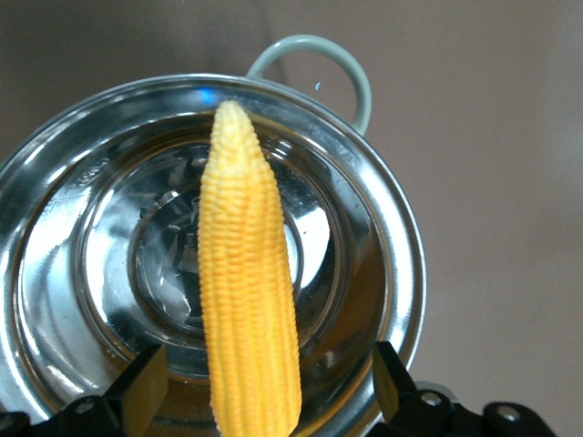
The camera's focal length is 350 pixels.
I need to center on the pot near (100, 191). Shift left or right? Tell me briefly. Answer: Left, I think.
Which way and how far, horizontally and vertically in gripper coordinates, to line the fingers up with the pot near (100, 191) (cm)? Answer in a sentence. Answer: Move 10.6 centimeters to the left and 7.1 centimeters up.
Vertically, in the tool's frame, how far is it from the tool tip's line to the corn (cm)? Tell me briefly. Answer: A correction of 3.6 centimeters up.
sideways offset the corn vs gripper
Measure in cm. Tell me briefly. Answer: Probably 1.3 centimeters to the left.
